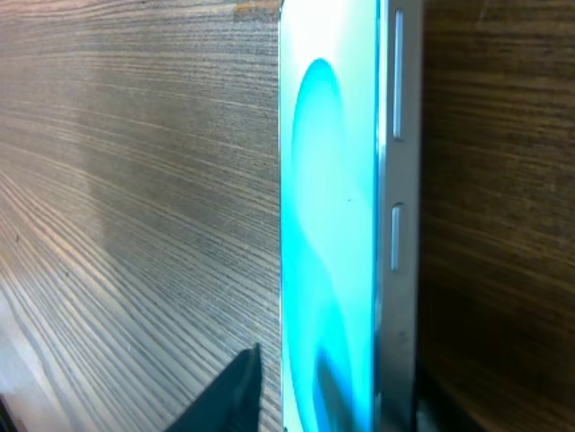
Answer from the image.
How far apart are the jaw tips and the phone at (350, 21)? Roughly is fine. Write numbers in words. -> seventy-one millimetres
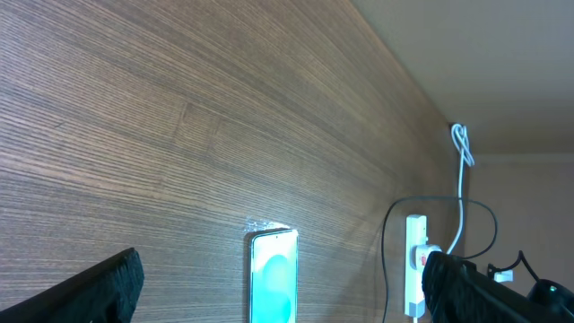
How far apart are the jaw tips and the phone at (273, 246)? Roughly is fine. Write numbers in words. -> two hundred fifty-two millimetres
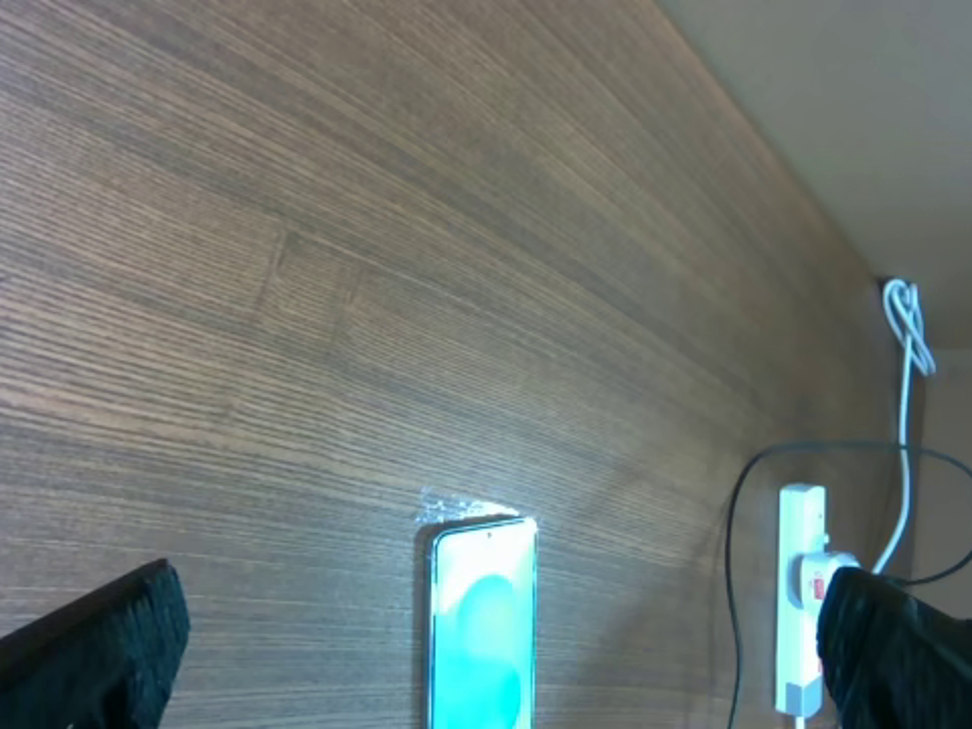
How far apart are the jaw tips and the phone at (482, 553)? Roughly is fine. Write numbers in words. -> two hundred fifty-two millimetres
